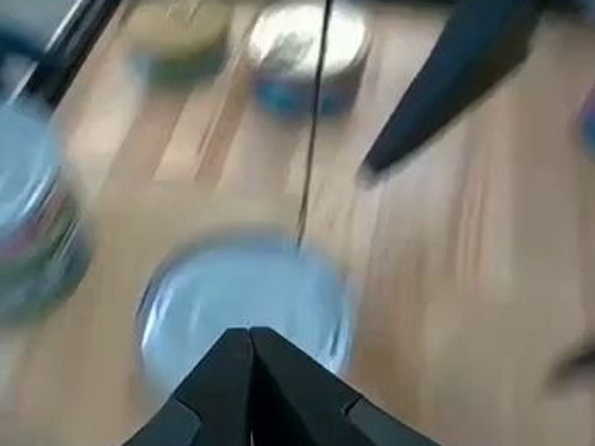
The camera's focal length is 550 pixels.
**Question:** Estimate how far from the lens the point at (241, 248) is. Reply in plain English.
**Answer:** I'd say 0.233 metres.

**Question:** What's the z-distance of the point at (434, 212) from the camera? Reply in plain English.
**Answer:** It's roughly 0.353 metres from the lens.

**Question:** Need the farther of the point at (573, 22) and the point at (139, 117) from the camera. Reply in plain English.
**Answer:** The farther one is the point at (573, 22).

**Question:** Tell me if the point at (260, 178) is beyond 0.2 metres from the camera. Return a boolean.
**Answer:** True

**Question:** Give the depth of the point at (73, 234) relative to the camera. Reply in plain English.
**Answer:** It's 0.237 metres away.

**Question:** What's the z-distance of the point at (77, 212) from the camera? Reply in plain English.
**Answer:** Depth: 0.241 metres.

